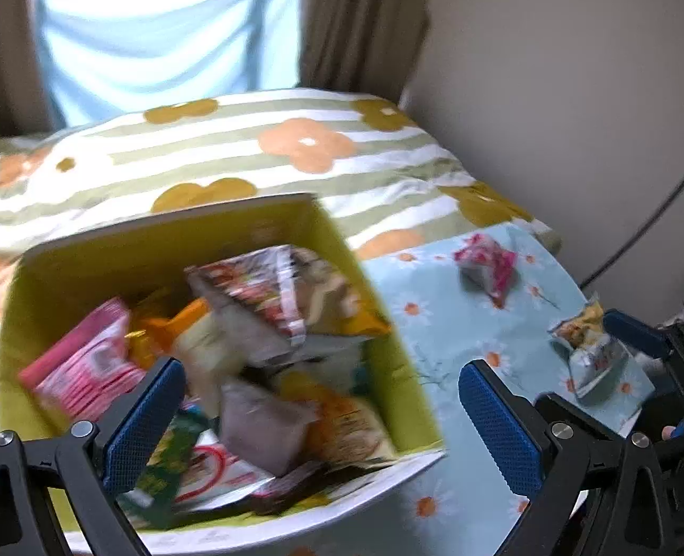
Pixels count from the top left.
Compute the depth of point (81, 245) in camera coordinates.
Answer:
roughly 8.6 inches
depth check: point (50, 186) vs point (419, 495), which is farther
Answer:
point (50, 186)
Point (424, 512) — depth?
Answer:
roughly 10.1 inches
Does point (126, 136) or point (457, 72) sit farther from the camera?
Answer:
point (457, 72)
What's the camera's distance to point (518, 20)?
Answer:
roughly 27.6 inches
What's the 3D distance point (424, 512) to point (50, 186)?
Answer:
roughly 41.3 inches
